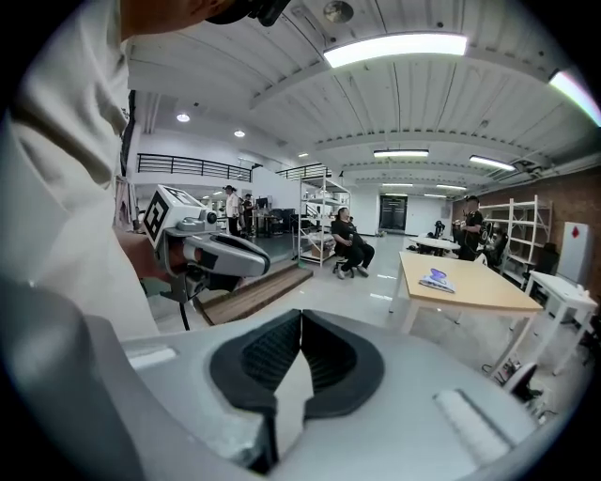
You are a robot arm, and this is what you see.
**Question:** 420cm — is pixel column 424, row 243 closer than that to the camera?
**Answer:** Yes

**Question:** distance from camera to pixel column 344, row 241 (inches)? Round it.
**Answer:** 104in

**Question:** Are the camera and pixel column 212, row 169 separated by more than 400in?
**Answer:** No

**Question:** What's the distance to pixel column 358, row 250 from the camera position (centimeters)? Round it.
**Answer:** 256cm

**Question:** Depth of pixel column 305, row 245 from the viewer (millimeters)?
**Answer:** 3826mm

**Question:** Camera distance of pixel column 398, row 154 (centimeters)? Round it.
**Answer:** 251cm

